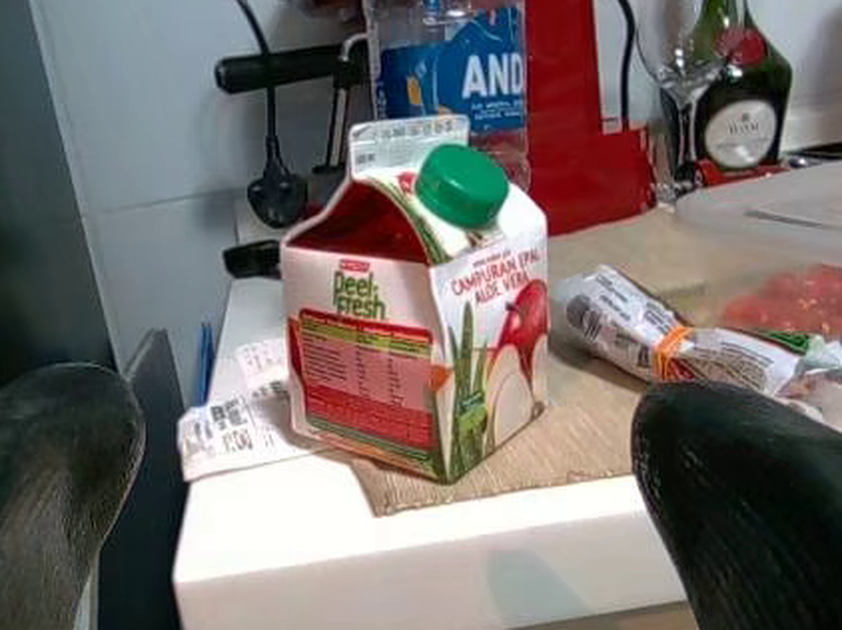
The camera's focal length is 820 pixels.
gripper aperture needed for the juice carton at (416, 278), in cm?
Looks like 8.5 cm.
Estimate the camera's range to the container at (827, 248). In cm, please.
Close to 25.5 cm.
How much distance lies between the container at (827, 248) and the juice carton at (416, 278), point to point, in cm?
13.6 cm or so.
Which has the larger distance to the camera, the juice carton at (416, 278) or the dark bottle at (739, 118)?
The dark bottle sits farther back.
